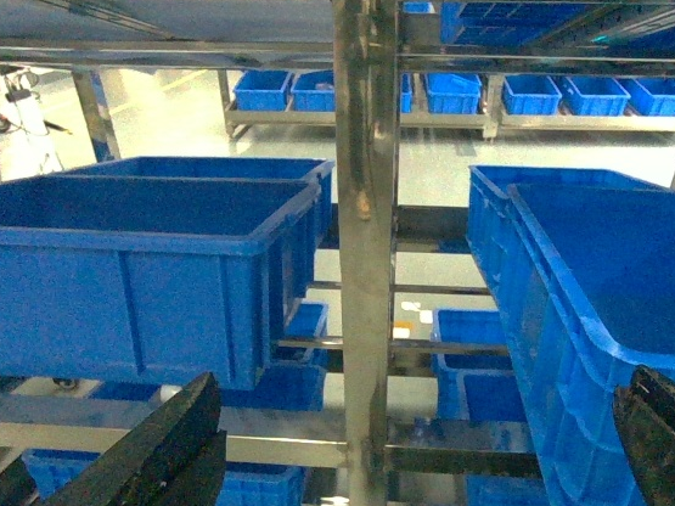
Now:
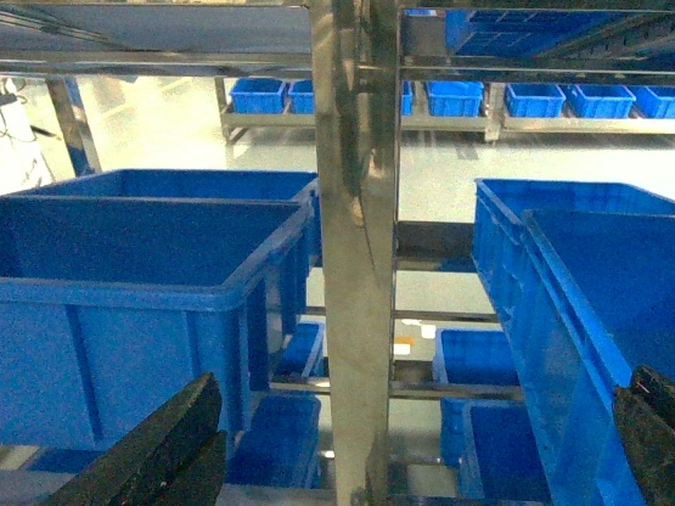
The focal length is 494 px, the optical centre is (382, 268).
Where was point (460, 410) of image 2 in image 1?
[454, 378]
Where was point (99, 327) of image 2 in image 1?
[145, 271]
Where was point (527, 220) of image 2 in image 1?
[511, 193]
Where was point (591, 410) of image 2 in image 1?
[555, 332]
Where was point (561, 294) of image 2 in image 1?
[535, 246]
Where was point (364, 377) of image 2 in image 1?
[369, 295]
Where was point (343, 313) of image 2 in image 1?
[353, 239]
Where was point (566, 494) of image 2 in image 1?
[537, 410]
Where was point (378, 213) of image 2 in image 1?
[381, 156]
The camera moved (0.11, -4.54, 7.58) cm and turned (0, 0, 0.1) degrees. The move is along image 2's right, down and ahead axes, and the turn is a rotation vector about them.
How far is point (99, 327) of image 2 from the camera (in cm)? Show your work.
Same point in image 1: (145, 271)
Lens distortion: small
Corrected for the turn = (145, 271) rotated by (0, 0, -0.1) degrees = (145, 271)
Shift in y = 271 − 327 = -56 px
Pixels from centre = 271 − 268 = 3 px
Depth = (focal length × move down − pixels from centre × move ahead) / shift = (494 × (-4.54) − 3 × 7.58) / (-56) = (-2242.76 − 22.74) / (-56) = -2265.5 / (-56) = 40.5 cm
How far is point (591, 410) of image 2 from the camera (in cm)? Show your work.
Same point in image 1: (555, 332)
Lens distortion: small
Corrected for the turn = (555, 332) rotated by (0, 0, -0.1) degrees = (555, 332)
Shift in y = 332 − 410 = -78 px
Pixels from centre = 332 − 268 = 64 px
Depth = (focal length × move down − pixels from centre × move ahead) / shift = (494 × (-4.54) − 64 × 7.58) / (-78) = (-2242.76 − 485.12) / (-78) = -2727.88 / (-78) = 35.0 cm
